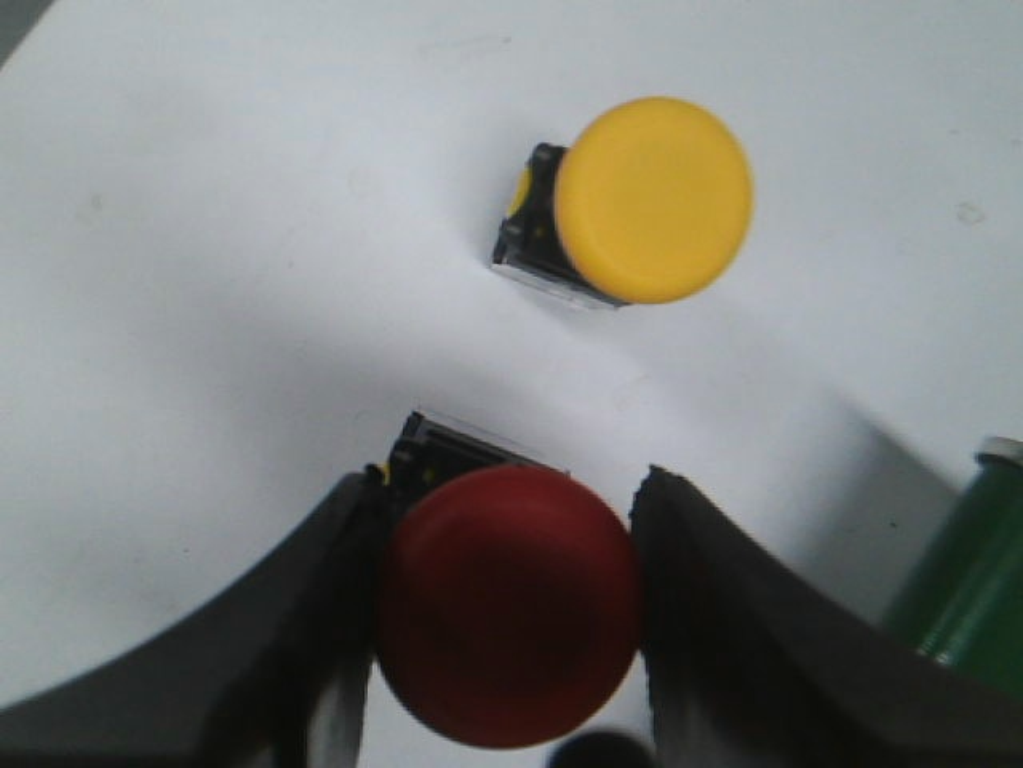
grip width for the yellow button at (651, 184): 4 cm.
